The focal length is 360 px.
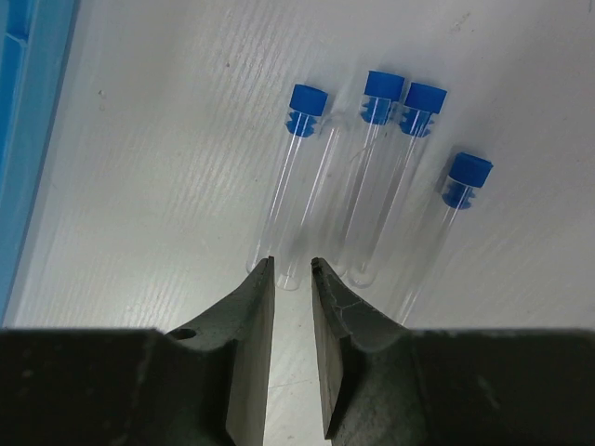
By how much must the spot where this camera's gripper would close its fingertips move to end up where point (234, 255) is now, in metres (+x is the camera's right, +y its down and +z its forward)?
(-0.027, -0.003, 0.018)

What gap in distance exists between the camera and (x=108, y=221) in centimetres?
17.3

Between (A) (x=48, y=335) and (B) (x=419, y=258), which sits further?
(B) (x=419, y=258)

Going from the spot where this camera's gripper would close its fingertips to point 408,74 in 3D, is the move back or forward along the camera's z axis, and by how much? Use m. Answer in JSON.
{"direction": "back", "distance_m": 0.020}

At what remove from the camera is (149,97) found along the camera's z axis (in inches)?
5.83

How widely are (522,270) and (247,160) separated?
12.3cm

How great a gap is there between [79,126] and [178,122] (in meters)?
0.047

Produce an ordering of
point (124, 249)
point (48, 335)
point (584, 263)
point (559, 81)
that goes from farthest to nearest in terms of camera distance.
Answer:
point (124, 249), point (584, 263), point (559, 81), point (48, 335)

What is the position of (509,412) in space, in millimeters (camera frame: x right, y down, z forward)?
(18, 16, 31)

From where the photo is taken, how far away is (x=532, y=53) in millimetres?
121

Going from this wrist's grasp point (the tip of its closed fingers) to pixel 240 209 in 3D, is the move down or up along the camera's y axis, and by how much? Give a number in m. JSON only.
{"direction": "up", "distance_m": 0.023}

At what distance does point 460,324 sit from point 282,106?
0.122 meters

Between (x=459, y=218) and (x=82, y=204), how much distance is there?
17.0 cm

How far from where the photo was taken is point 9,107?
15.5cm

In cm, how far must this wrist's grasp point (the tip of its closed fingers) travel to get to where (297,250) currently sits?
1.3

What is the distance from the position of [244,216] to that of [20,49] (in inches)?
4.39

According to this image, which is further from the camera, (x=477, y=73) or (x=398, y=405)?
(x=477, y=73)

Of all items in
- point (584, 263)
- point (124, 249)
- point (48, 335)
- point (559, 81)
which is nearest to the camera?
point (48, 335)

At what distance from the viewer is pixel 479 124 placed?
0.132m

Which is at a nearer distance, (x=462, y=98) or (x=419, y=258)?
(x=462, y=98)

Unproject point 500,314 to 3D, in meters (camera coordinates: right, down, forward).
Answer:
(0.089, 0.039, 0.157)

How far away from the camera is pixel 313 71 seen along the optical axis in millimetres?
134

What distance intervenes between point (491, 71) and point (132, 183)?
0.496 feet

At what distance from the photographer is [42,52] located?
0.138m

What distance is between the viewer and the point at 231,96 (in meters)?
0.143

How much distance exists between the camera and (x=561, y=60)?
121 mm

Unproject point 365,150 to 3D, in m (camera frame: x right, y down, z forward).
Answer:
(0.027, -0.029, 0.141)
